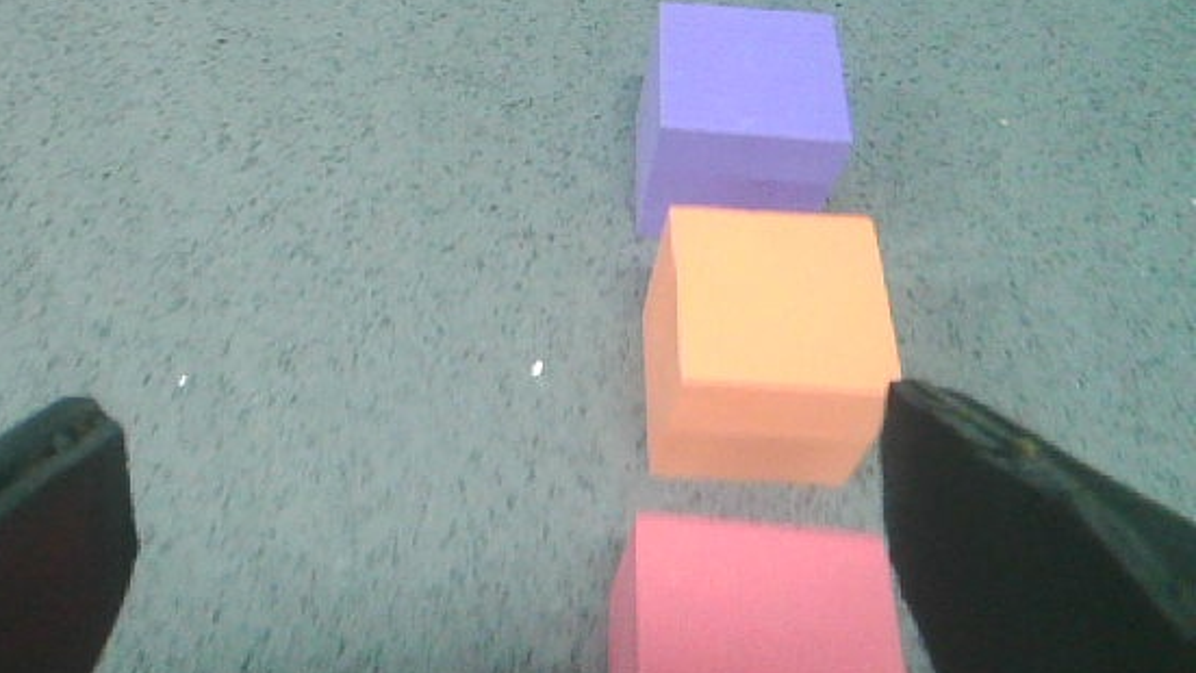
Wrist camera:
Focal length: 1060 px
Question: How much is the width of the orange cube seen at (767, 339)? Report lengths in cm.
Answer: 7.8 cm

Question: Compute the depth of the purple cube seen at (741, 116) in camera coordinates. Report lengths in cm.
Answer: 33.7 cm

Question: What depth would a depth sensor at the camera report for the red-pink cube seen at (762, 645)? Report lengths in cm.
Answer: 23.6 cm

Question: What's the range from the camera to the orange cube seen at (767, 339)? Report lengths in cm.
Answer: 28.3 cm

